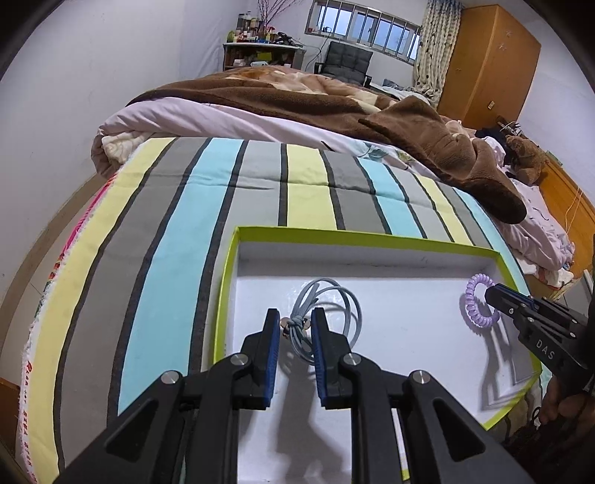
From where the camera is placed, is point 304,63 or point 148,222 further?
point 304,63

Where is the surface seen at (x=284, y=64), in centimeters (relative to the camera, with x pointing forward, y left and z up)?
(158.9, 8.7, 180.1)

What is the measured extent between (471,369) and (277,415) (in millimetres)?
159

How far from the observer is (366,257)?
167mm

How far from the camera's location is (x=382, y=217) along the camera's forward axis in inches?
8.78

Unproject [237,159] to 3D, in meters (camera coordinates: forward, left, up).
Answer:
(0.241, 0.064, 0.111)

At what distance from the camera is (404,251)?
0.169m

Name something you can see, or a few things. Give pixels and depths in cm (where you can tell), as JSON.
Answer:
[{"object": "brown blanket", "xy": [335, 108], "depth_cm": 55.6}, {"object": "grey-blue looped cord bracelet", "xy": [335, 305]}]

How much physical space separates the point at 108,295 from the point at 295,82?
0.951 metres

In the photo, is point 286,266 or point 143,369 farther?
point 286,266

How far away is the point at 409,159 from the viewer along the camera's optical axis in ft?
1.456

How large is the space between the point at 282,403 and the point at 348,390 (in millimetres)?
59

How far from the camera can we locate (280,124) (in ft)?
1.349

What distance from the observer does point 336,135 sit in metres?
0.420

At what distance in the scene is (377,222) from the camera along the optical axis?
21.5cm

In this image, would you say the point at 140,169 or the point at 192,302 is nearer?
the point at 192,302

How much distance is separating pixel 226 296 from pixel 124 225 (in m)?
0.132

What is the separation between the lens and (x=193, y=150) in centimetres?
24.2
